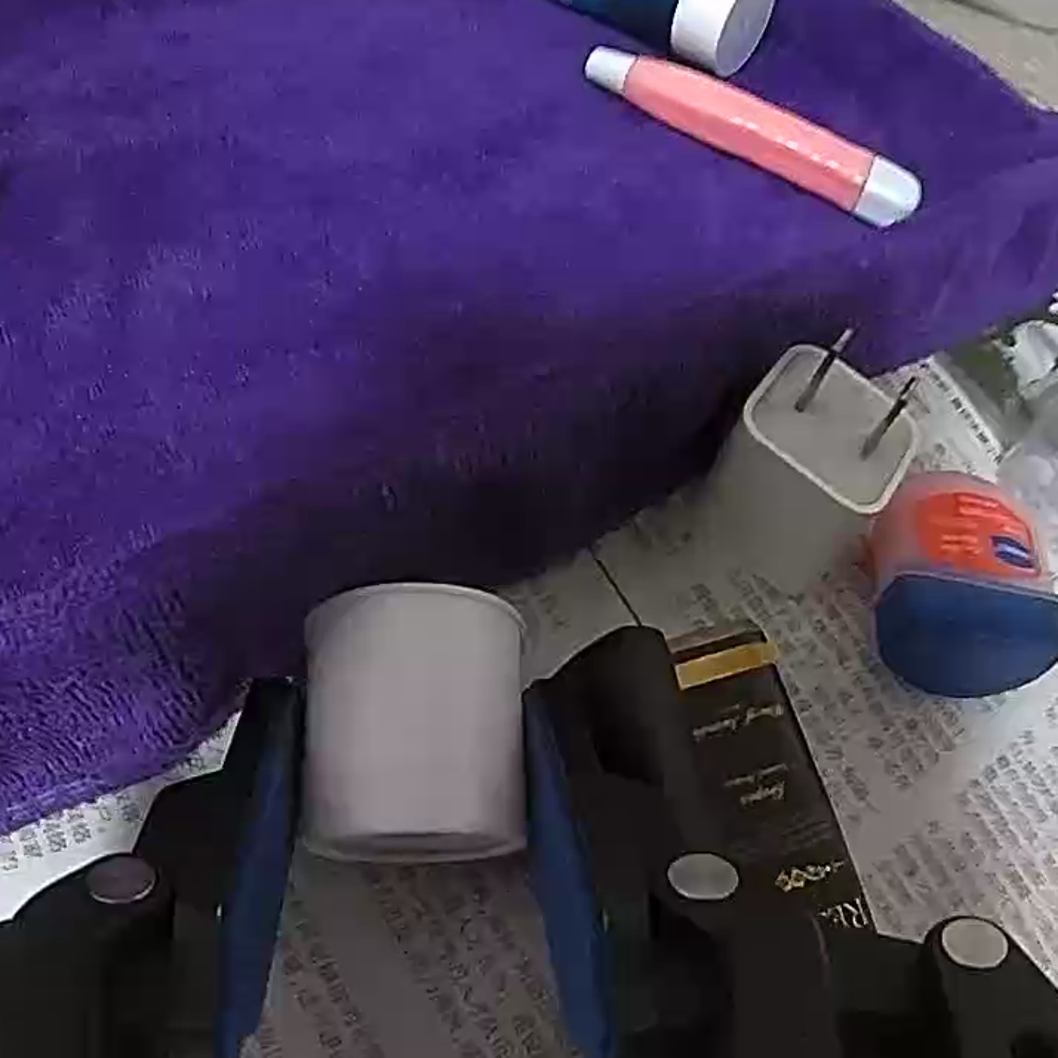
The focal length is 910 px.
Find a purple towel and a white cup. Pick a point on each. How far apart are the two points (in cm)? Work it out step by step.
Purple towel: at (191, 277), depth ≈ 17.1 cm
White cup: at (417, 722), depth ≈ 10.4 cm
Difference in the image plane ≈ 8.0 cm
Depth difference = 17.1 − 10.4 = 6.7 cm
Total distance = √(difference in the image plane² + depth difference²) = √(8.0² + 6.7²) = 10.4 cm
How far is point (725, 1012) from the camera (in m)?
0.06
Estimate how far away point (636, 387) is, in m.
0.12
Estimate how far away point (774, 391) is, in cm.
13.3
